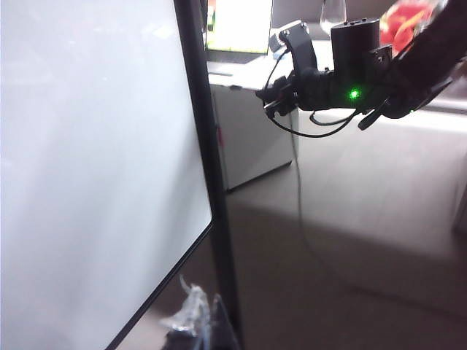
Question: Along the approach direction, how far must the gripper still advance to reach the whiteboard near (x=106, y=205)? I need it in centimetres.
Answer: 25.8 centimetres along the approach axis.

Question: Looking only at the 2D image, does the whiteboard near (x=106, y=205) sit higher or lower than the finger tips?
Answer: In the 2D image, the whiteboard near (x=106, y=205) appears higher than the finger tips.

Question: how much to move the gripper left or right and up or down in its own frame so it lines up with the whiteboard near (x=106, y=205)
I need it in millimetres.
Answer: The gripper should go 150 millimetres to the left and 141 millimetres down.

